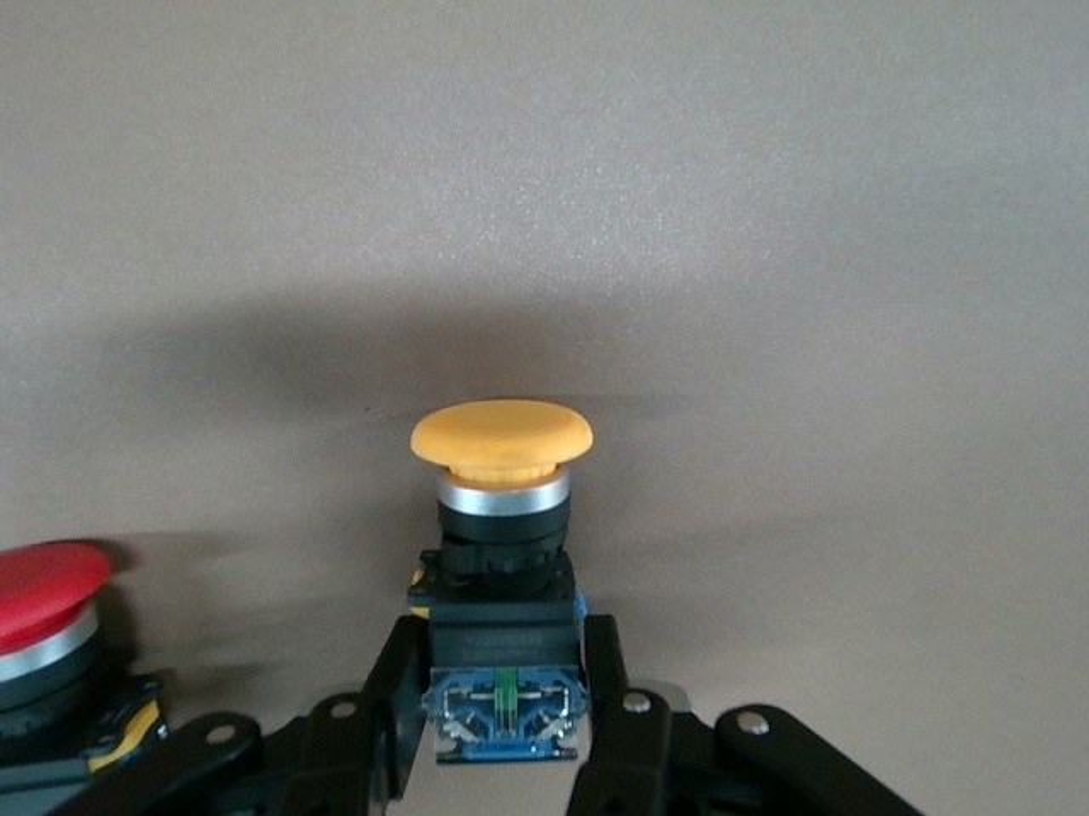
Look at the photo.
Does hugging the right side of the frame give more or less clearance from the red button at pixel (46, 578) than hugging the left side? more
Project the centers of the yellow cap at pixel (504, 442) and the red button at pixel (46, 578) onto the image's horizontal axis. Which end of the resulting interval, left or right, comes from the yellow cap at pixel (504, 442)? right
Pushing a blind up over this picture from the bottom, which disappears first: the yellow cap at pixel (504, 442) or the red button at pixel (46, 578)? the red button
